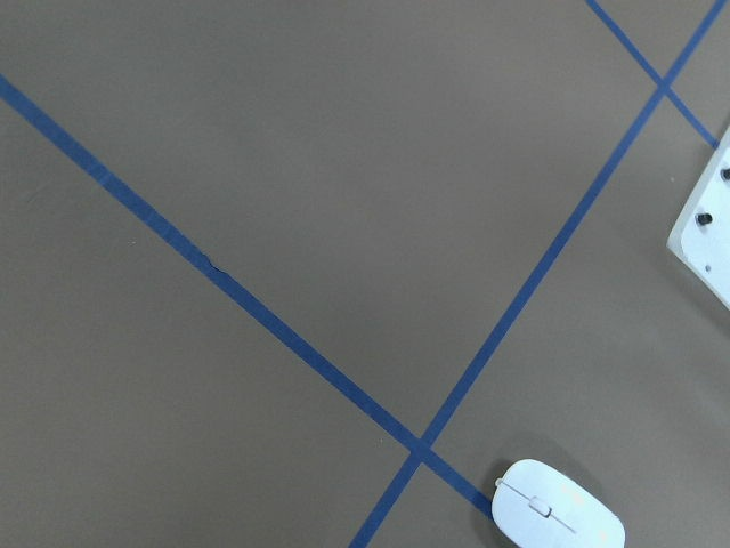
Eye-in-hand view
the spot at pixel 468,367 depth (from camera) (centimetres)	37.7
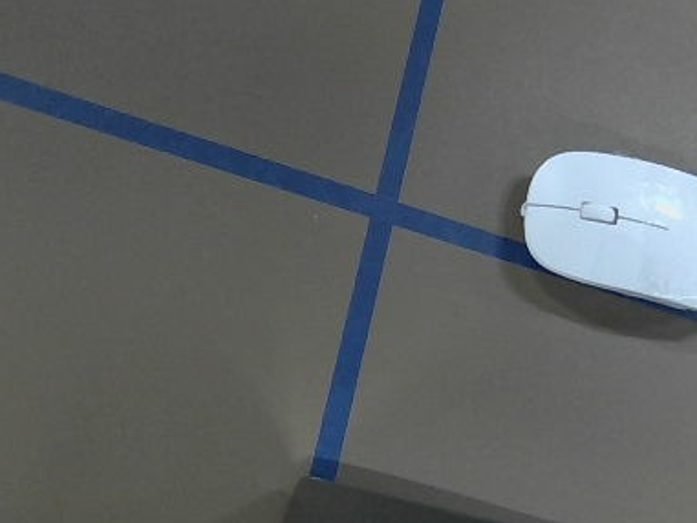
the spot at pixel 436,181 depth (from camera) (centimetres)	35.5
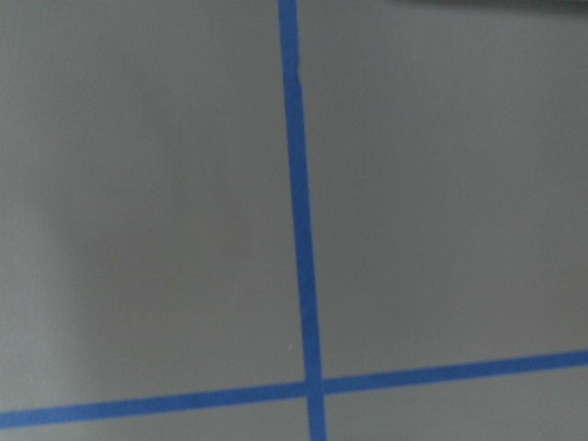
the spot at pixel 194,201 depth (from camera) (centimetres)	23.1
